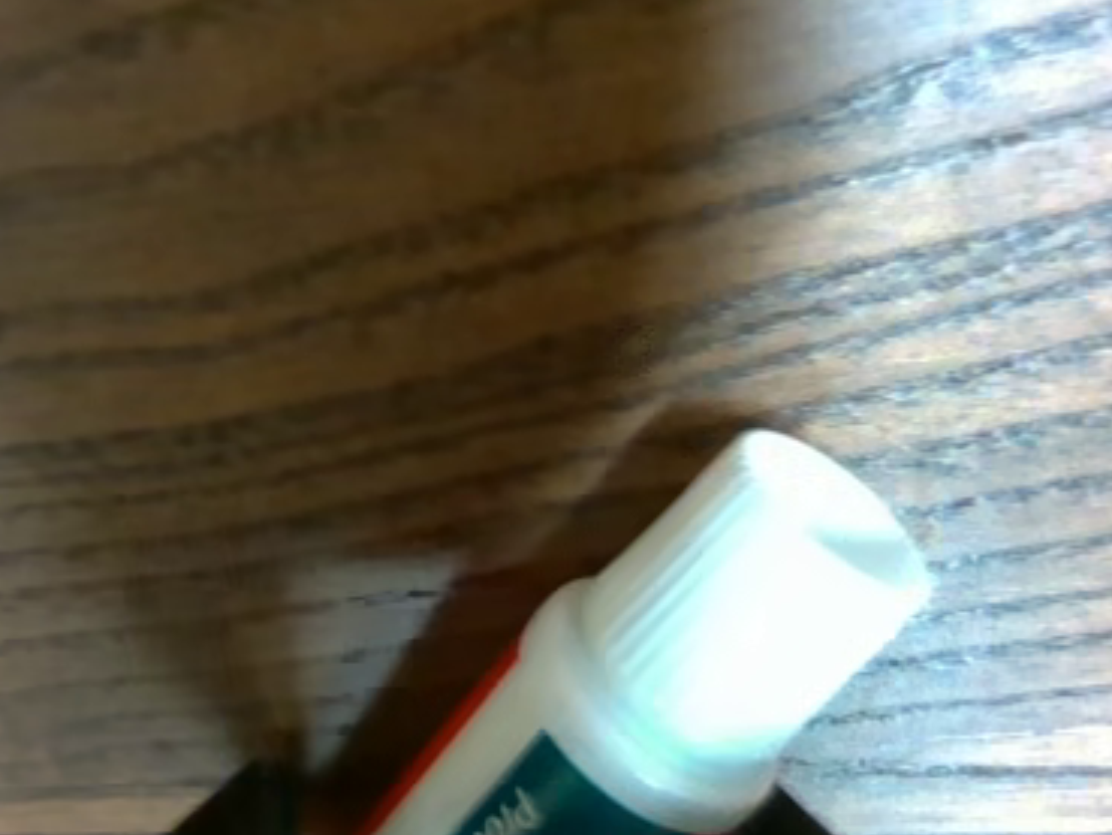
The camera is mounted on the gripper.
To crop the bottle at (601, 764) out of the photo while keeping the white cap at (766, 583), which edge should you trim from: top or bottom?

bottom

Which direction, left or right, would you tug the white cap at (766, 583) to get it nearer the middle of the image?

left

